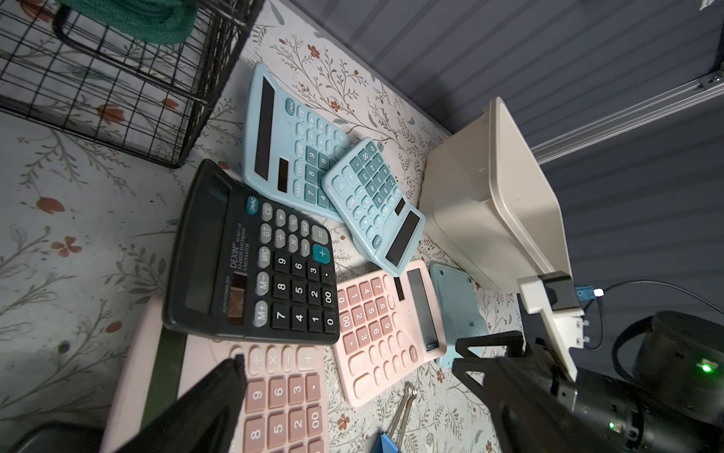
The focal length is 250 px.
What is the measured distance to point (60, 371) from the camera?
0.486 ft

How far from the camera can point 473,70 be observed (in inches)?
19.29

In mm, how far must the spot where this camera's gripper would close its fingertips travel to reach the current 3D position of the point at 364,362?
198

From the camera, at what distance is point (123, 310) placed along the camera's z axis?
17.1 cm

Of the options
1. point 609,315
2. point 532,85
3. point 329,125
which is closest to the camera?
point 329,125

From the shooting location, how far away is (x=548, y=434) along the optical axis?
6.4 cm

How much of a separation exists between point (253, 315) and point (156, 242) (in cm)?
9.2

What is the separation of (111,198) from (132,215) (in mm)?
16

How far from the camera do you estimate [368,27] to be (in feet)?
1.359

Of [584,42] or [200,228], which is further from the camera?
[584,42]

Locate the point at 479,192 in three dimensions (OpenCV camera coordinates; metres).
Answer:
(0.150, -0.040, 0.324)

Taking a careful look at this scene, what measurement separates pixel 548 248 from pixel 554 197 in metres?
0.100

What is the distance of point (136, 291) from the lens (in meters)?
0.178

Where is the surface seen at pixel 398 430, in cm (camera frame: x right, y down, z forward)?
(4.3, 22.4, 29.8)

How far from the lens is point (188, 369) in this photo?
154 millimetres

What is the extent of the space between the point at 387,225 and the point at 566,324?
20.5cm

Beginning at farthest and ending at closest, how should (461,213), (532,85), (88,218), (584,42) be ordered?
1. (532,85)
2. (584,42)
3. (461,213)
4. (88,218)

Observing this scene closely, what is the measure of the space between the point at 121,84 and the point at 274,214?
148 millimetres

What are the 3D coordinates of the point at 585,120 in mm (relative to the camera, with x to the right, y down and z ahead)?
(542, -240, 614)

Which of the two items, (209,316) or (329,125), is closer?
(209,316)

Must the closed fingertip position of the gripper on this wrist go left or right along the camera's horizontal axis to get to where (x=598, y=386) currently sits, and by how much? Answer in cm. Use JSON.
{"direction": "right", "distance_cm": 21.8}

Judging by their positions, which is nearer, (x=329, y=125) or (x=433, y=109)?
(x=329, y=125)

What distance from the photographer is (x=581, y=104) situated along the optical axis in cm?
56.8

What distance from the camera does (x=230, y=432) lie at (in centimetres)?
8.6

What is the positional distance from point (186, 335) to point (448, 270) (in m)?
0.372

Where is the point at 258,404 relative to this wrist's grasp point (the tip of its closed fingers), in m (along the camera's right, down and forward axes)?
(-0.072, 0.065, 0.081)

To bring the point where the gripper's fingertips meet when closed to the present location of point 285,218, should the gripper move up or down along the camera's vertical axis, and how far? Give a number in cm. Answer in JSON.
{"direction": "up", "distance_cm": 5.8}
